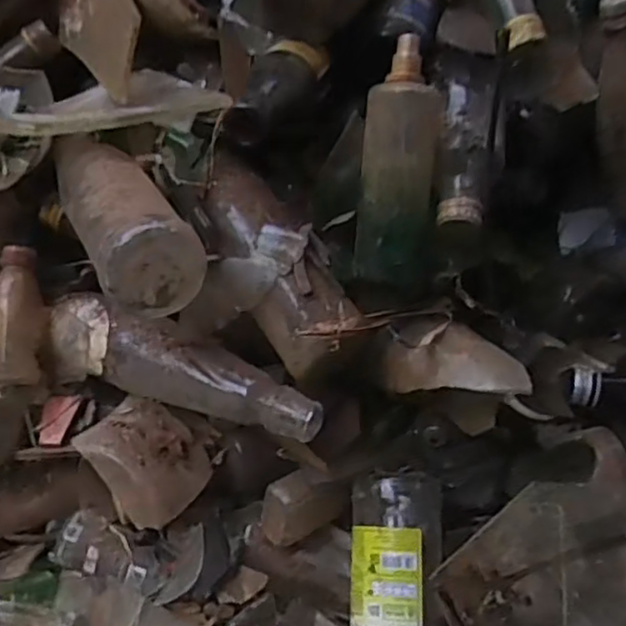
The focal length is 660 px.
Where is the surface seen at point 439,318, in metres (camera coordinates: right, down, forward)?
(0.082, 0.003, 0.424)

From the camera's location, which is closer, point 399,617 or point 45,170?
point 399,617

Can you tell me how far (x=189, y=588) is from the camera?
458mm

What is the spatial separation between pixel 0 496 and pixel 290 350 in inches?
9.68

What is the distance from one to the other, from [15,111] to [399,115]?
0.905ft

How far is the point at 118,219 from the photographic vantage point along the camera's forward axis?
1.200 ft

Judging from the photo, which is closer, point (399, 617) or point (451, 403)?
point (399, 617)

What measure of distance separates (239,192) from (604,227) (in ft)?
0.863

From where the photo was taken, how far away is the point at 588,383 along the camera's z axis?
1.506 feet

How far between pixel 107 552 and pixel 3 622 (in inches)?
3.36

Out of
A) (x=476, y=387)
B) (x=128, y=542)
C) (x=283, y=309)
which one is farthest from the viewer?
(x=128, y=542)

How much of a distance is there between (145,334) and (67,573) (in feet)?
0.611

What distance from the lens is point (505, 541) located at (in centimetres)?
40.8

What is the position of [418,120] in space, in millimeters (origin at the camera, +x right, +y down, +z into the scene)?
(65, -118, 402)

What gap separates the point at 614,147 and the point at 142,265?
30.5cm

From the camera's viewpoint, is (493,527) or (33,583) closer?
(493,527)

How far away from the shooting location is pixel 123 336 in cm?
45.9

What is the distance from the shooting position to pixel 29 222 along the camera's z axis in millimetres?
492

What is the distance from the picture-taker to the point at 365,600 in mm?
405

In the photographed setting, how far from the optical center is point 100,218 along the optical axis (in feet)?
1.229

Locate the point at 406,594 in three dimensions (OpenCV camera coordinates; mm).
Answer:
(57, 171, 398)

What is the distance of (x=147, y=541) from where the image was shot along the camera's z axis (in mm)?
474

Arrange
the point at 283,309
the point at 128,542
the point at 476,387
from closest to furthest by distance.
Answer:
the point at 476,387, the point at 283,309, the point at 128,542
